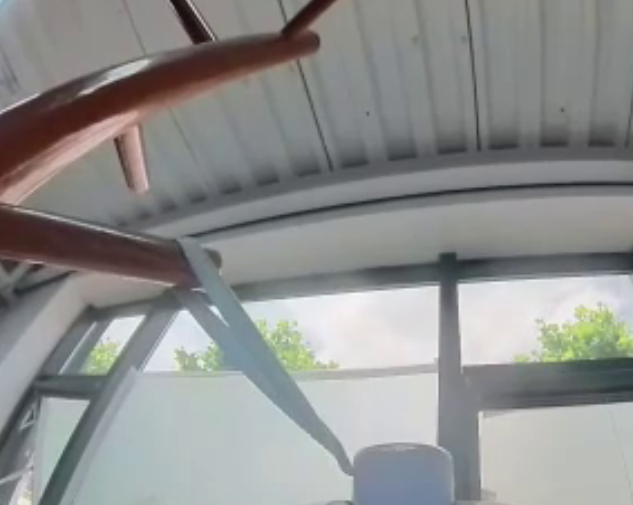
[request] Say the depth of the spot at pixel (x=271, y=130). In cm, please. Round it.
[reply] about 177 centimeters
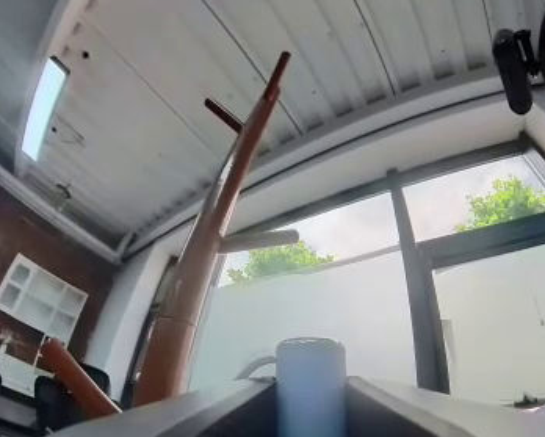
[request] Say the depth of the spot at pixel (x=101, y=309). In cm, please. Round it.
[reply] about 274 centimeters
